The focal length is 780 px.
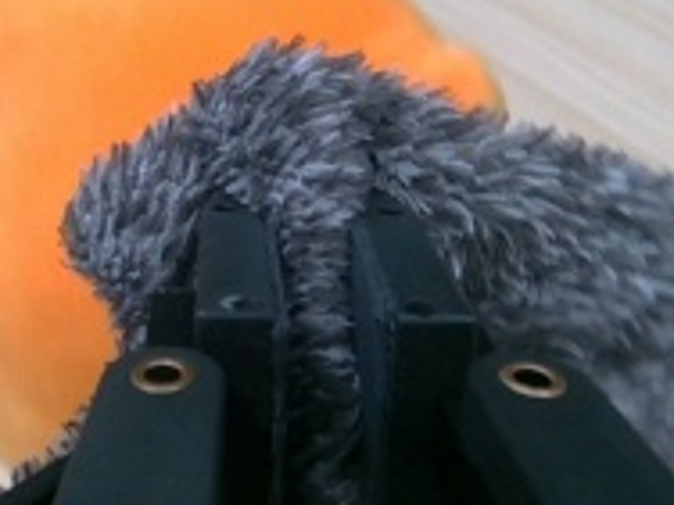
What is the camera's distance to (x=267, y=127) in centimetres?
10.9

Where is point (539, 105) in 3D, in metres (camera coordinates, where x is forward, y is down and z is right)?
(0.267, -0.049, 0.066)

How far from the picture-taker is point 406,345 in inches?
2.91

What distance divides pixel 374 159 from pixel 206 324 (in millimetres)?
46

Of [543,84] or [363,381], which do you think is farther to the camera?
[543,84]

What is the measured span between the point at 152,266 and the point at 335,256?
0.90 inches

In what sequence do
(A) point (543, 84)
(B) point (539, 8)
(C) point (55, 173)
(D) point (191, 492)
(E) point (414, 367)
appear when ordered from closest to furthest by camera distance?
1. (D) point (191, 492)
2. (E) point (414, 367)
3. (C) point (55, 173)
4. (A) point (543, 84)
5. (B) point (539, 8)

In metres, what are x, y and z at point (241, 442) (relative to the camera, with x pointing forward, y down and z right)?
(0.076, 0.018, -0.009)

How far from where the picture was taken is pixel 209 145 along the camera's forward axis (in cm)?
10.7

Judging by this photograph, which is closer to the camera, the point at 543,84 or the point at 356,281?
the point at 356,281

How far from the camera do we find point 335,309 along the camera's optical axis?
9.3 centimetres

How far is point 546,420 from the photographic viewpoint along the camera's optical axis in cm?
6.6

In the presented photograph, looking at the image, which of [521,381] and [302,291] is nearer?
[521,381]

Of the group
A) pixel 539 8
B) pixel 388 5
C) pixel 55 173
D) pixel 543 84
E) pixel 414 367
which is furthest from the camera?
pixel 539 8

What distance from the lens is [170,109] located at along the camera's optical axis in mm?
122

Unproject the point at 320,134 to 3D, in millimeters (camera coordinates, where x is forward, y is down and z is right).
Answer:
(107, -16, -2)

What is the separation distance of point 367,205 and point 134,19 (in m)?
0.063

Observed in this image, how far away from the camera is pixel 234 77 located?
115 millimetres

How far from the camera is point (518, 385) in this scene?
0.235 feet

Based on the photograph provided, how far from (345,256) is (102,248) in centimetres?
3.2

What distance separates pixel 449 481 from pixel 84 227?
5.7 cm

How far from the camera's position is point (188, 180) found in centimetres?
10.4
